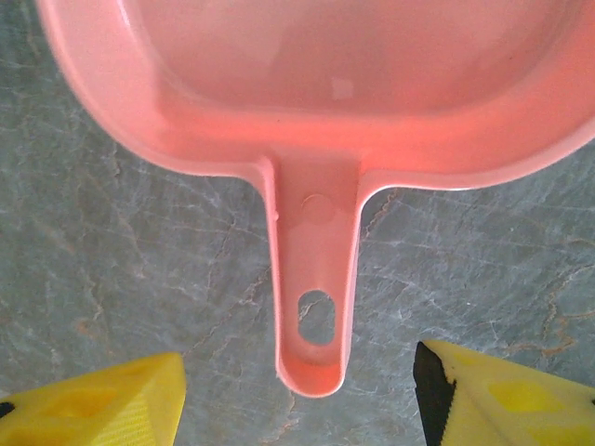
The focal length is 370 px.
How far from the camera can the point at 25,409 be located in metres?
0.063

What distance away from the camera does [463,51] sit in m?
0.098

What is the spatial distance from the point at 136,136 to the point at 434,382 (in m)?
0.098

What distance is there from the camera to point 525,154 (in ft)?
0.272

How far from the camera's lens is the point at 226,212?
151 mm

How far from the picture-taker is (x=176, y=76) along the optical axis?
11.8 cm

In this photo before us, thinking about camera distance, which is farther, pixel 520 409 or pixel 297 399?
pixel 297 399

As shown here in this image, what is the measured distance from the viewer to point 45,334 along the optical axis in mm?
247

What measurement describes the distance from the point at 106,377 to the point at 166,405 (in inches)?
0.63

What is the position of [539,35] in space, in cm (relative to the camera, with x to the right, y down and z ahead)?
(6.4, -4.9, 9.4)

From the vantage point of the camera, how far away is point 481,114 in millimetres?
106

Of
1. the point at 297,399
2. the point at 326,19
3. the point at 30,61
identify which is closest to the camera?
the point at 326,19

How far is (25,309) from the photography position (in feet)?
0.764

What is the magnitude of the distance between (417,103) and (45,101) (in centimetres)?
13.5

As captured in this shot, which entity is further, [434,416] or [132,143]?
[132,143]

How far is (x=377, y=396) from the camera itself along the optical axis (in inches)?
8.10

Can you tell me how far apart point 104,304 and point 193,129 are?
0.471ft

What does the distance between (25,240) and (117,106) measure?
13.4 cm

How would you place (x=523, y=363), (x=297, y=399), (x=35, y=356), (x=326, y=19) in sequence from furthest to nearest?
(x=35, y=356), (x=297, y=399), (x=523, y=363), (x=326, y=19)

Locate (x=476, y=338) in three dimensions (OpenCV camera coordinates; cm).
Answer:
(8.2, 5.2, 16.3)

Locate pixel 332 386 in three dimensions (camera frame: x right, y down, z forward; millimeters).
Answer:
(13, 55, 125)

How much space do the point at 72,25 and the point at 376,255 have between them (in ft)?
0.405

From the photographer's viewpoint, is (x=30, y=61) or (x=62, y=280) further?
(x=62, y=280)
